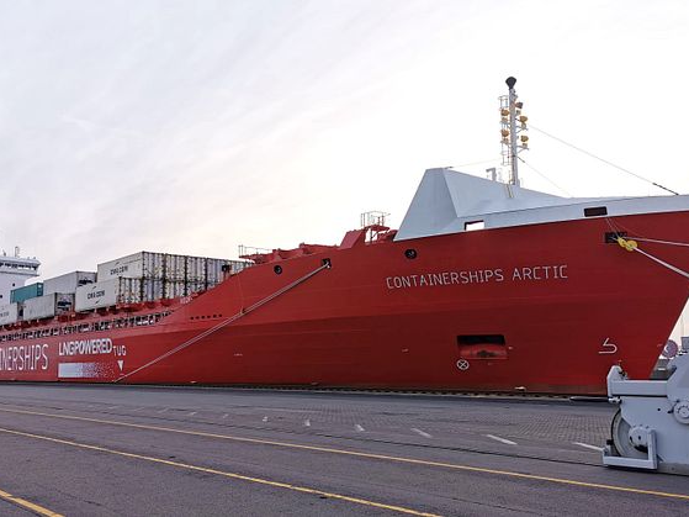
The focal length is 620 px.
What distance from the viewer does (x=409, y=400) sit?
19.1 meters

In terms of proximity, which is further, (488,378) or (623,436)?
(488,378)

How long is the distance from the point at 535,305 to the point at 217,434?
10.5 m

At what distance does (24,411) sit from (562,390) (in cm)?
1606

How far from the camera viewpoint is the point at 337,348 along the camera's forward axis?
72.4 feet

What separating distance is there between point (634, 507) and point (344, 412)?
1017 centimetres

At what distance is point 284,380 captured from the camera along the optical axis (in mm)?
24575

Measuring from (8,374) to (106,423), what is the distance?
40.0 metres

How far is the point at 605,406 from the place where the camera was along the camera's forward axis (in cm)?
1647

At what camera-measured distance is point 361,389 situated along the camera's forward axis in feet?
72.4

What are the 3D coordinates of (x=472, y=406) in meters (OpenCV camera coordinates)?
(3.40, 3.95, 16.83)

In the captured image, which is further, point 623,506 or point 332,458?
point 332,458

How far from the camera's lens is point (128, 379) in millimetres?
33478

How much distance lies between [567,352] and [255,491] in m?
13.5

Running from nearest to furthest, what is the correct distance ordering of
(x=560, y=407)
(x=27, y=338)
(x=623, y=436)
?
(x=623, y=436), (x=560, y=407), (x=27, y=338)

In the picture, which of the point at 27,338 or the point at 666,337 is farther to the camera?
the point at 27,338

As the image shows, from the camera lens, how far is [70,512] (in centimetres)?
582

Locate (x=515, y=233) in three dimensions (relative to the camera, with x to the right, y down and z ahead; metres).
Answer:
(4.95, -0.71, 18.42)

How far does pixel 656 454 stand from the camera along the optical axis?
25.6 ft

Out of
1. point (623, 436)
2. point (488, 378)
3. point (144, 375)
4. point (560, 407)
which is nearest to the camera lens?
point (623, 436)

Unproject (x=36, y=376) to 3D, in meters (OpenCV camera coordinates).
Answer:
(-22.30, 8.58, 43.32)

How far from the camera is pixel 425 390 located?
2085 cm

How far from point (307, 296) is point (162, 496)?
626 inches
